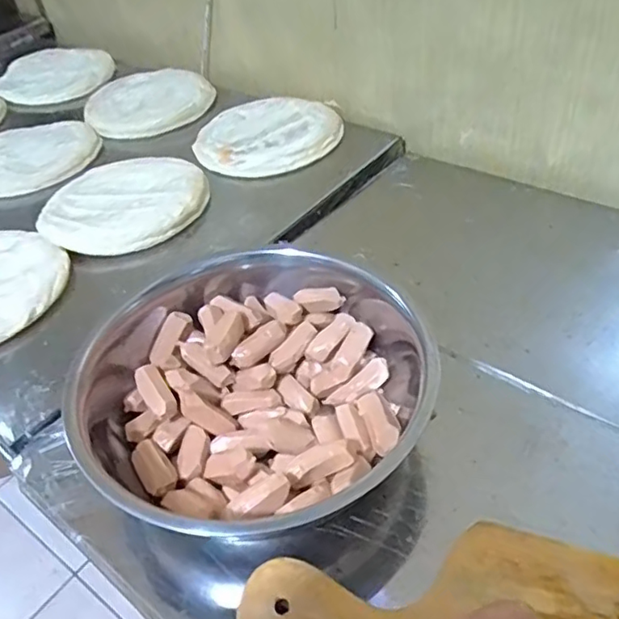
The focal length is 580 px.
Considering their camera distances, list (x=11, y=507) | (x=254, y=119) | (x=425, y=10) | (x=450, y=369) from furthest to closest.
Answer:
1. (x=11, y=507)
2. (x=254, y=119)
3. (x=425, y=10)
4. (x=450, y=369)

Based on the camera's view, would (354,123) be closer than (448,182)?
No

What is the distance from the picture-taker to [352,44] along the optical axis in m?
0.782

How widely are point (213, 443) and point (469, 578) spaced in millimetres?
200

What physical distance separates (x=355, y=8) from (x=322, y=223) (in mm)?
295

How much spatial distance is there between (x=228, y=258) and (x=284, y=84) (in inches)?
19.05

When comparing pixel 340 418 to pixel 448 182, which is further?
pixel 448 182

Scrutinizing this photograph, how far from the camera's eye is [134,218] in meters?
0.662

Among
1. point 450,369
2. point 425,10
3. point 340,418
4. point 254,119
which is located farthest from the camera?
point 254,119

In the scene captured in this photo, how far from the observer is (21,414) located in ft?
1.626

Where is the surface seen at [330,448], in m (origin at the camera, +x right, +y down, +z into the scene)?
(0.015, 0.095, 0.401)

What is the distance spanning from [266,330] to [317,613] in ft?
0.722

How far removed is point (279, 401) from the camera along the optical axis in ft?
1.540

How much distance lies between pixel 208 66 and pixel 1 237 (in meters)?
0.448

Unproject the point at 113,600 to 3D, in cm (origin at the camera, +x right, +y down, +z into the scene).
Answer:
(-37.6, 55.7, 112.1)

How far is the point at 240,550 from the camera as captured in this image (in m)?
0.411

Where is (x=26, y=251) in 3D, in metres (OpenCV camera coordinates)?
(-0.314, -0.064, 0.648)

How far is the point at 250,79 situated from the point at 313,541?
729mm

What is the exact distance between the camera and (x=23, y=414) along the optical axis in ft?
1.624

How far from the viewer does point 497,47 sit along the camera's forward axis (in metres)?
0.646

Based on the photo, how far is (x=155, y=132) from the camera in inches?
35.32

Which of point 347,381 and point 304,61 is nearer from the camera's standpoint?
point 347,381

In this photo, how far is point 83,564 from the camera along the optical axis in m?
1.131
